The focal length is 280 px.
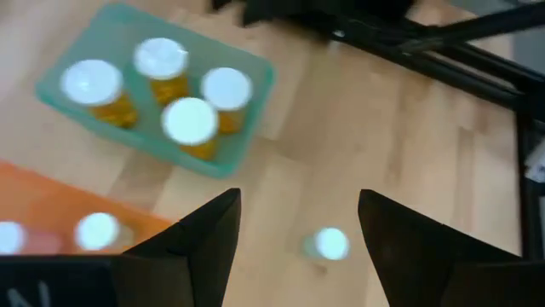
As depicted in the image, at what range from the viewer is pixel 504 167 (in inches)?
14.49

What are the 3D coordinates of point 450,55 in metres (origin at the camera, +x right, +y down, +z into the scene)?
(0.262, -0.149, 0.406)

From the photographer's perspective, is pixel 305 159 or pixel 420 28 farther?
pixel 420 28

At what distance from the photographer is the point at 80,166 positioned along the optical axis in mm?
275

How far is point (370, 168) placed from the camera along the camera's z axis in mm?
331

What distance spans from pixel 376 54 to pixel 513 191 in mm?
257

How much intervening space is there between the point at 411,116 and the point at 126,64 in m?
0.353

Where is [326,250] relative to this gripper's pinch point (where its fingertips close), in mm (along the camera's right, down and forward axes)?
(34, 61, 125)

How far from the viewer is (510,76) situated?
1.339 feet

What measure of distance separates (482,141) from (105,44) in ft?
1.579

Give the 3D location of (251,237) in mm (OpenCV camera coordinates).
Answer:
(-24, 83, 280)

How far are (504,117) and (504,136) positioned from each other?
34mm

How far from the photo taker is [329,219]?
300 mm

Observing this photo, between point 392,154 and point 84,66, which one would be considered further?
point 392,154

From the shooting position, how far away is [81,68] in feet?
0.781

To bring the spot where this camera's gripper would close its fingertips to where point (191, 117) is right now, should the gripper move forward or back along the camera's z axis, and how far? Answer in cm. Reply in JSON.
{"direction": "forward", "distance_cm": 13.2}

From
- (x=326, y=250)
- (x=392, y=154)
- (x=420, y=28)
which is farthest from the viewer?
(x=420, y=28)

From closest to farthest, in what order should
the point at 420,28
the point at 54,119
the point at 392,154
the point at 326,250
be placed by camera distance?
1. the point at 326,250
2. the point at 54,119
3. the point at 392,154
4. the point at 420,28

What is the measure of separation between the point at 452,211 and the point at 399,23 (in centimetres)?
26.5

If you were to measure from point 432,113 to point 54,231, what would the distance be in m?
0.455

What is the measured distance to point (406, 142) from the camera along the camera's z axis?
1.157 feet

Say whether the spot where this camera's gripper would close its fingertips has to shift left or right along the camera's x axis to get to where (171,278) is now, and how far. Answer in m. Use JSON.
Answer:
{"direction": "left", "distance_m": 0.030}

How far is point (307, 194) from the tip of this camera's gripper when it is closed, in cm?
19.9

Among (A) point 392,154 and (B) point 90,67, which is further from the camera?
(A) point 392,154

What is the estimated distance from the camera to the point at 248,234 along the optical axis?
281 millimetres

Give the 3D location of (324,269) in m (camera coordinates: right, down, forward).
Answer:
(0.050, 0.116, 0.282)

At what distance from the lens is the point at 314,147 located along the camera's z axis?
1.075 feet
